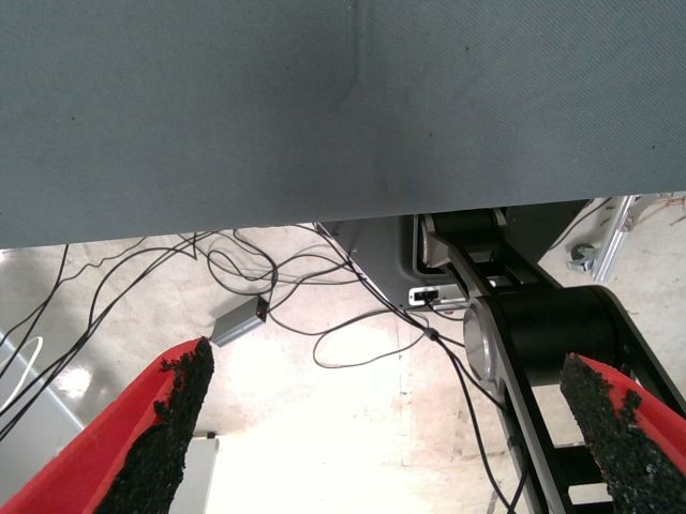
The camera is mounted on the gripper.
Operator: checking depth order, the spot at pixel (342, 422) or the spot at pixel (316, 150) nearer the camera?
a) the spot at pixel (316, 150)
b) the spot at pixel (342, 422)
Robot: a)
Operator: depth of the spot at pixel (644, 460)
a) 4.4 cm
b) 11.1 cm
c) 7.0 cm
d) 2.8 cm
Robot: c)
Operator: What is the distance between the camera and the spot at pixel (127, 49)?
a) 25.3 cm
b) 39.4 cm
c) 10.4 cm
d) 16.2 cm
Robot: d)
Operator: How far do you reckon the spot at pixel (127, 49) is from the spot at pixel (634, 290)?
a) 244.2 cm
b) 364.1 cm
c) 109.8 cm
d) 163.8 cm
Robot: d)
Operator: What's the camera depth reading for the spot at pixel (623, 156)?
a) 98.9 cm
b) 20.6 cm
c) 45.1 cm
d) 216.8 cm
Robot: b)
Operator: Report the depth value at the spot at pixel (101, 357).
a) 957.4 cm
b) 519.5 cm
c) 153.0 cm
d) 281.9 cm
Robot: c)
